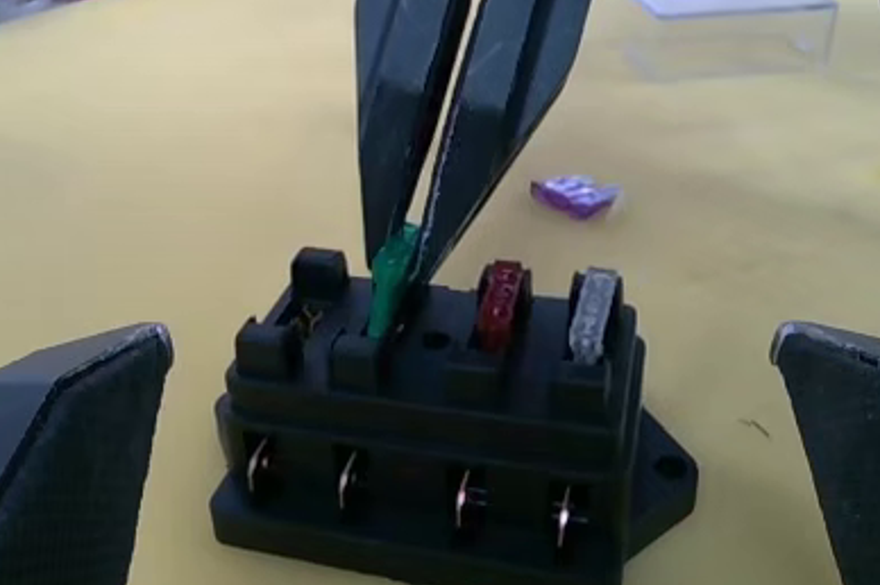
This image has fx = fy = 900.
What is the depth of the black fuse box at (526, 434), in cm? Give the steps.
Physical span ≈ 8.0 cm
Endpoints: (228, 381), (695, 465)
Span in pixels = sqrt((695 - 228)^2 + (465 - 381)^2) = 474 px
Depth = focal length * physical span / span in pixels = 900 * 8.0 / 474 = 15.2 cm
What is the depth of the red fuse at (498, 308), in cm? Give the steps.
Physical span ≈ 1.5 cm
Endpoints: (491, 353), (506, 261)
Span in pixels = sqrt((506 - 491)^2 + (353 - 261)^2) = 93 px
Depth = focal length * physical span / span in pixels = 900 * 1.5 / 93 = 14.5 cm
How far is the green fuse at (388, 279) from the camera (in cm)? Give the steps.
Physical span ≈ 1.8 cm
Endpoints: (374, 337), (400, 231)
Span in pixels = sqrt((400 - 374)^2 + (337 - 231)^2) = 109 px
Depth = focal length * physical span / span in pixels = 900 * 1.8 / 109 = 14.9 cm
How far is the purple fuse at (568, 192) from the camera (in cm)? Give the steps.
Physical span ≈ 2.1 cm
Endpoints: (534, 181), (609, 206)
Span in pixels = sqrt((609 - 534)^2 + (206 - 181)^2) = 79 px
Depth = focal length * physical span / span in pixels = 900 * 2.1 / 79 = 23.9 cm
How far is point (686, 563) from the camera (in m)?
0.14
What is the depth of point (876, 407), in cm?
8.3
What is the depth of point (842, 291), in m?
0.20
